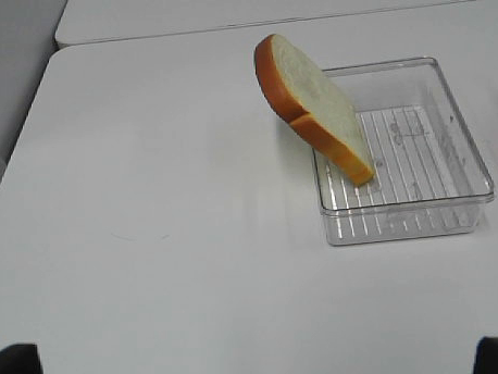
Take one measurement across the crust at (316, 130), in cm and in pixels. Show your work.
Physical size ≈ 14.5 cm
Endpoints: (256, 48), (356, 185)
Size in pixels = √((356 - 256)² + (185 - 48)²) = 170 px
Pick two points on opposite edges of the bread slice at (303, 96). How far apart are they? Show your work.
Physical size ≈ 14.7 cm
Endpoints: (256, 48), (374, 167)
Size in pixels = √((374 - 256)² + (167 - 48)²) = 168 px
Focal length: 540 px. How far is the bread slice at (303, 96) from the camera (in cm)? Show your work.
Depth = focal length × physical size / size in pixels = 540 × 14.7 / 168 = 47.2 cm
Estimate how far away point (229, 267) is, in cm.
44.4
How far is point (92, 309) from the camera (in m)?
0.431
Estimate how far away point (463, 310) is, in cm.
39.8
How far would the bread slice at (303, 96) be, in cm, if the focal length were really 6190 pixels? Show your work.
Depth = focal length × physical size / size in pixels = 6190 × 14.7 / 168 = 541.6 cm
